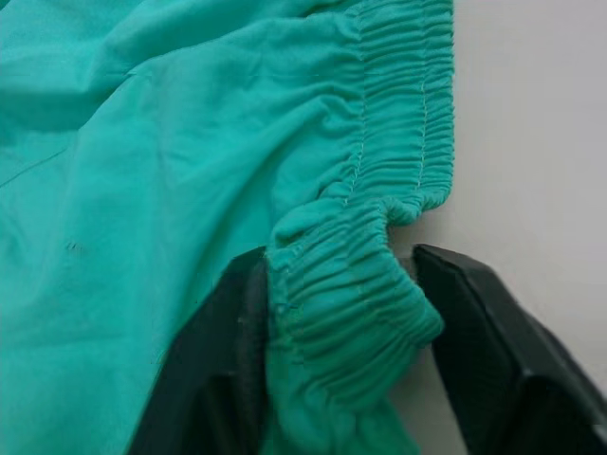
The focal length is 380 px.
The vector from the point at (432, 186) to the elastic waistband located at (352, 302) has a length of 0.039 m.
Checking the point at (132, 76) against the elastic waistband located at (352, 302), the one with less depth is the elastic waistband located at (352, 302).
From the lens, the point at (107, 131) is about 0.113 m away.
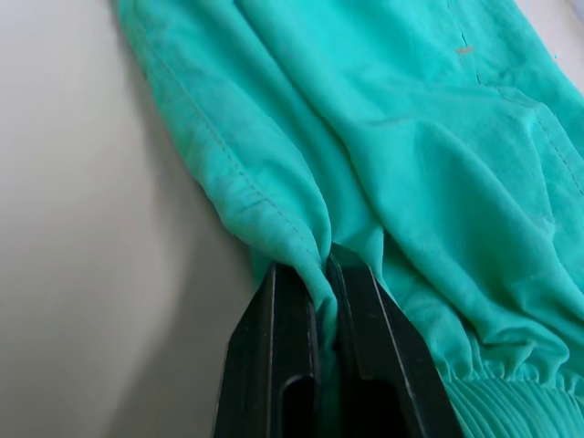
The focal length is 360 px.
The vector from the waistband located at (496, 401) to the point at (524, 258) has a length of 0.039 m.
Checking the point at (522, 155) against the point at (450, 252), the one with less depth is the point at (450, 252).
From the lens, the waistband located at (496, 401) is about 0.088 m away.
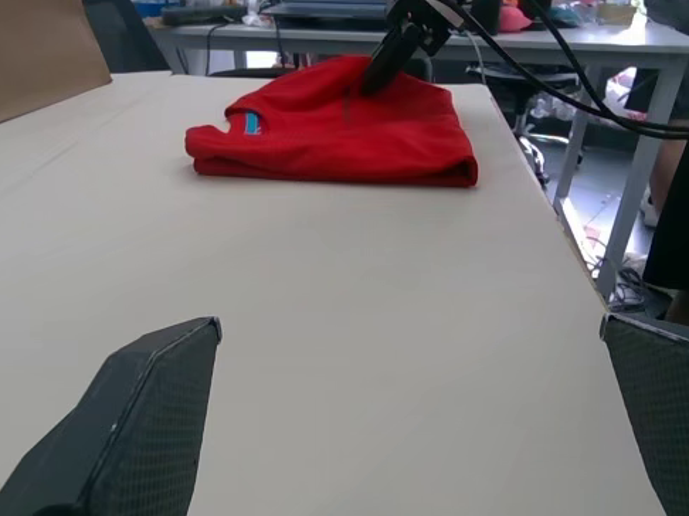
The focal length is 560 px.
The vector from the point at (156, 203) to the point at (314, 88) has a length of 0.208 m.
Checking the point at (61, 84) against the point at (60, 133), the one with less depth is the point at (60, 133).
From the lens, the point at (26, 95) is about 0.606 m away.
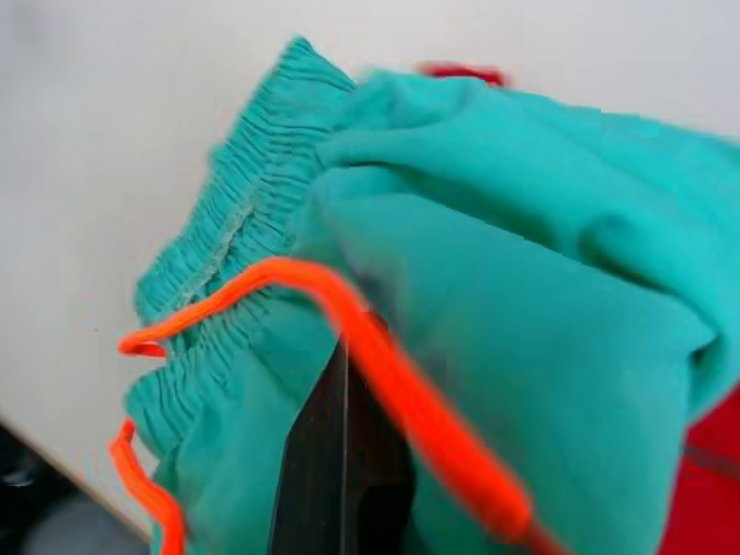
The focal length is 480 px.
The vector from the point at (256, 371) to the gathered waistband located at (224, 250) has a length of 0.046 m.
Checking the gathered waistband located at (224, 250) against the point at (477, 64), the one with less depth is the gathered waistband located at (224, 250).
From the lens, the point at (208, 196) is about 0.154 m away.
